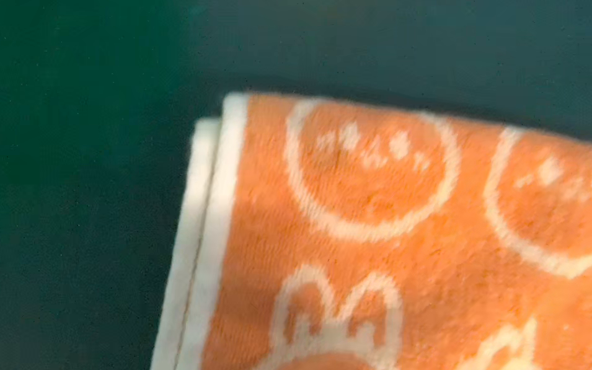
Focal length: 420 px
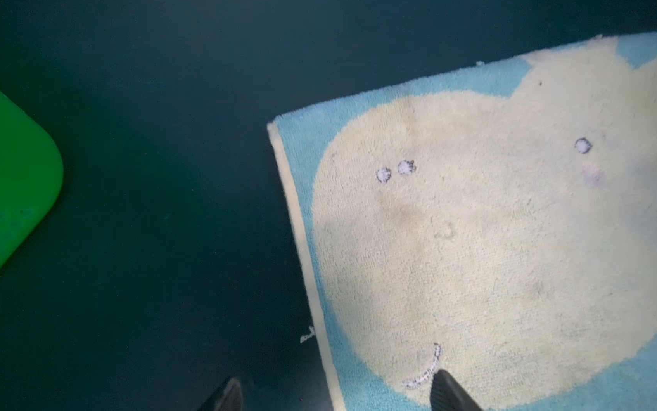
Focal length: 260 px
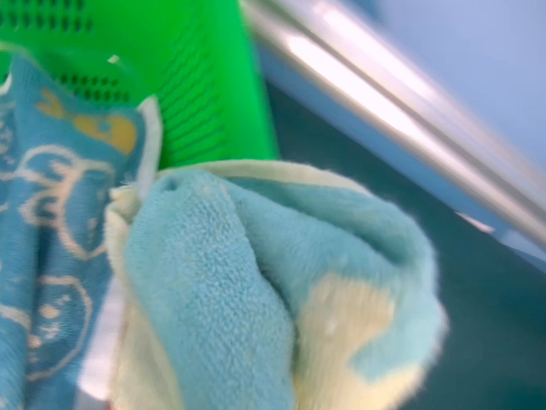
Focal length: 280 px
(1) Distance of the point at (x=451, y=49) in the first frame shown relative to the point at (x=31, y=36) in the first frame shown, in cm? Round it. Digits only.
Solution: 14
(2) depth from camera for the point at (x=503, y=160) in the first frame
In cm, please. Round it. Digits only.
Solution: 12
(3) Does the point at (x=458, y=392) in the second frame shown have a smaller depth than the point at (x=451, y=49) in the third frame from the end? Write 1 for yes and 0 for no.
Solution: 1
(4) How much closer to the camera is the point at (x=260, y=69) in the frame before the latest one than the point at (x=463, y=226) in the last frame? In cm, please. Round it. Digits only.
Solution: 16
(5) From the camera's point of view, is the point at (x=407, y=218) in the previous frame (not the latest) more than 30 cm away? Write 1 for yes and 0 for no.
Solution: 0
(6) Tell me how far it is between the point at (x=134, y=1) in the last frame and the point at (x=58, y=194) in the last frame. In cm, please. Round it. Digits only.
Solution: 11
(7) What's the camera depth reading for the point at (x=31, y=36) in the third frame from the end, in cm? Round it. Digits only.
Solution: 13
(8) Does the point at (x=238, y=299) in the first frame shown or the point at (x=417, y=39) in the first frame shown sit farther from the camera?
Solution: point at (x=417, y=39) in the first frame shown
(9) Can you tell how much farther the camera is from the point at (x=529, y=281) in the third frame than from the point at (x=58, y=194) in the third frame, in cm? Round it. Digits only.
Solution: 25
